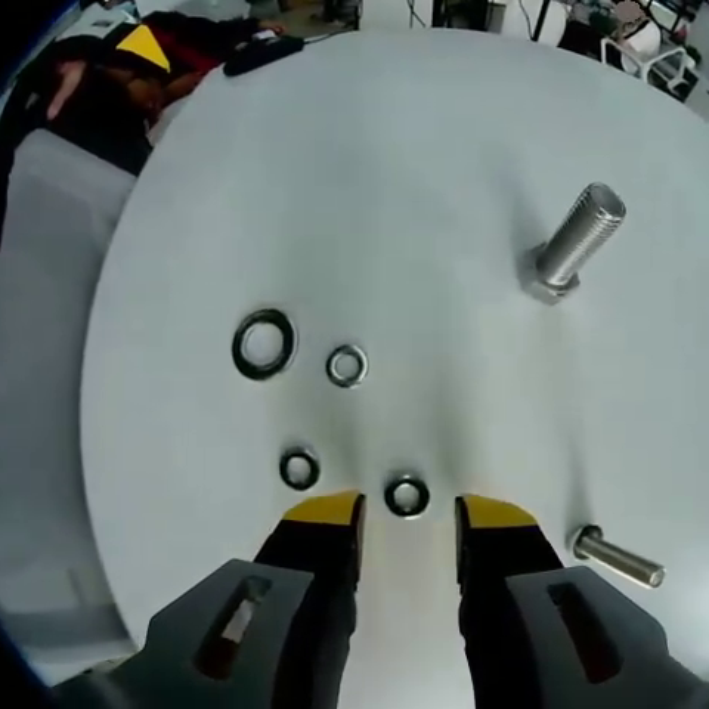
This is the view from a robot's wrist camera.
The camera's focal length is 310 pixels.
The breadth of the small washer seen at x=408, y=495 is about 1.9cm.
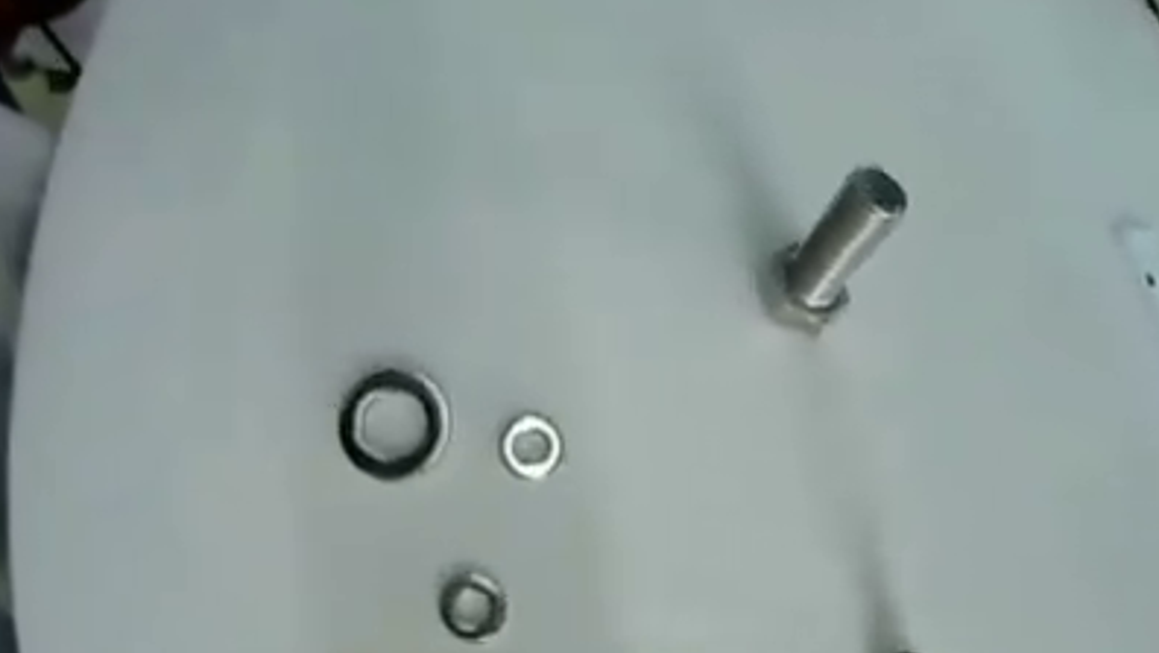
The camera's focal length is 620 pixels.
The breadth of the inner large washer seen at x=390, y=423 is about 3.4cm.
